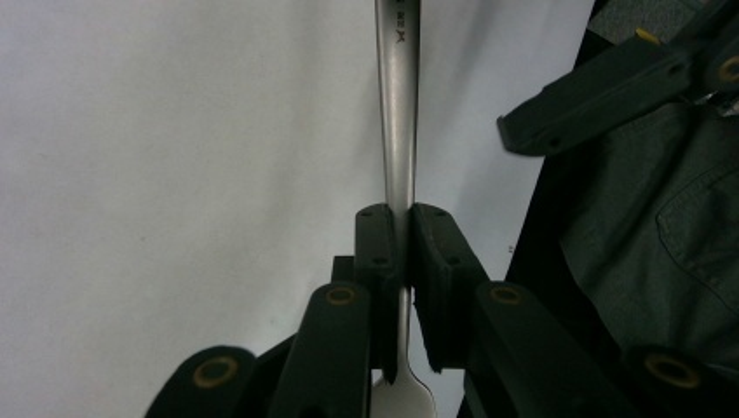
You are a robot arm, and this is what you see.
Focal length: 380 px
Guess how far the point at (262, 232) is from the lens.
A) 14.7 centimetres B) 6.9 centimetres C) 31.5 centimetres D) 67.6 centimetres
A
What depth does the camera see the point at (699, 283) at?
A) 33.6 centimetres B) 21.5 centimetres C) 13.7 centimetres D) 52.5 centimetres
B
How far does the point at (37, 330) sit from the point at (262, 232)?
A) 8.1 centimetres B) 28.5 centimetres C) 15.3 centimetres D) 53.4 centimetres
A
depth from camera for the point at (37, 330)
A) 12.9 centimetres B) 6.0 centimetres C) 27.8 centimetres
A
From the camera's viewpoint, is the point at (358, 28) closer in than the point at (605, 223)?
A) No B) Yes
B
Which is the far one, the point at (647, 49) or the point at (434, 384)?
A) the point at (434, 384) B) the point at (647, 49)
A
